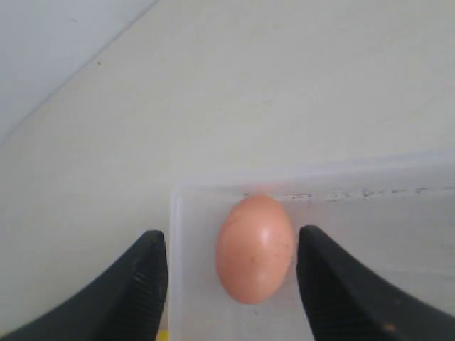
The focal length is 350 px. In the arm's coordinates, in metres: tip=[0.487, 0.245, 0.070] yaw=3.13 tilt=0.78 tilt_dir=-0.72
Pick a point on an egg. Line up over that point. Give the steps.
Egg: at (255, 249)
Where the gripper would land: (330, 234)
Offset right in the image ≈ -0.021 m
Offset up in the image ≈ -0.005 m
Image right, in the arm's axes = (cos(yaw), sin(yaw)) = (cos(3.13), sin(3.13)) = (-1.000, 0.012)
Image up, in the arm's axes = (-sin(yaw), cos(yaw)) = (-0.012, -1.000)
Move = offset right · image right + offset up · image up = -0.021 · (-1.000, 0.012) + (-0.005) · (-0.012, -1.000) = (0.021, 0.005) m
New position = tip + move = (0.487, 0.245) + (0.021, 0.005) = (0.508, 0.250) m
Distance to move = √(0.021² + 0.005²) = 0.022 m
Already lined up (within 0.02 m)? 0.022 ≥ 0.02, so no
